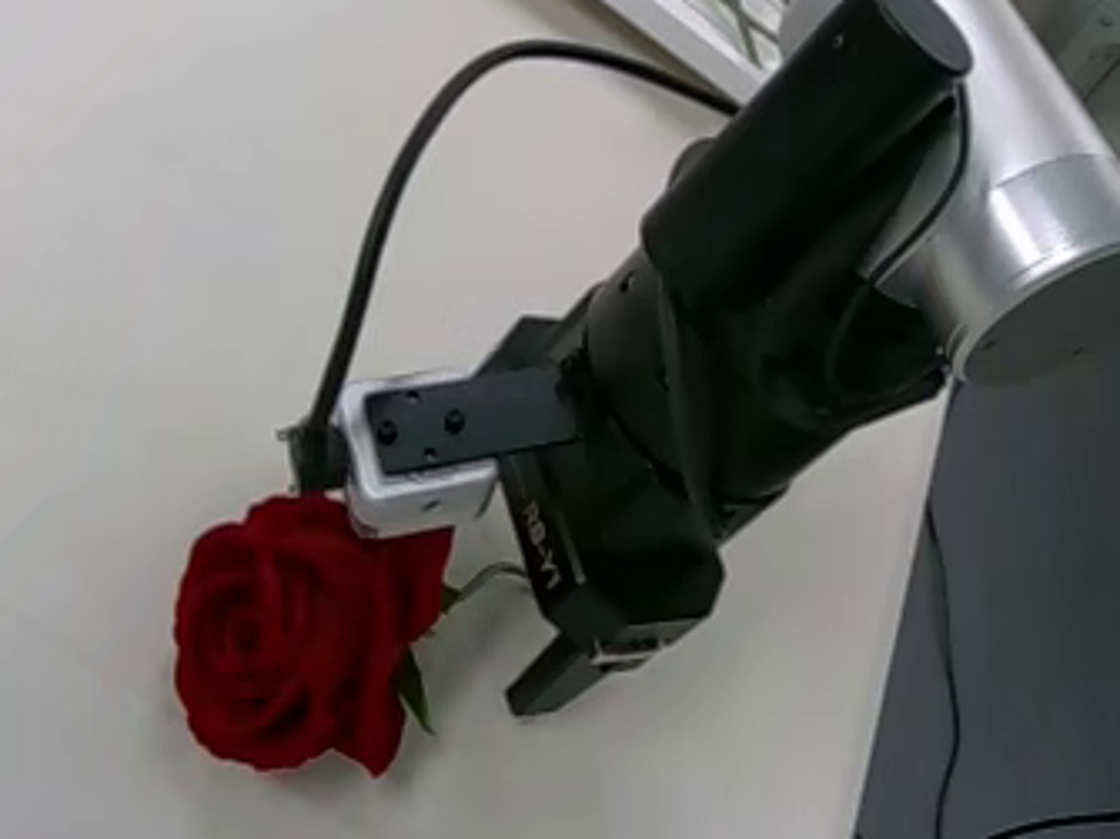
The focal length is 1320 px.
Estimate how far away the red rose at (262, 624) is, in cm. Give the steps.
Actual size ≈ 6.9 cm
Edges: (179, 600), (398, 663)
Size in pixels = √((398 − 179)² + (663 − 600)²) = 228 px
Depth = focal length × actual size / size in pixels = 1320 × 6.9 / 228 = 39.9 cm
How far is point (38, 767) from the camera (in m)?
0.376
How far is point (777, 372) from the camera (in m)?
0.351
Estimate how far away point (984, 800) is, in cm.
161.7
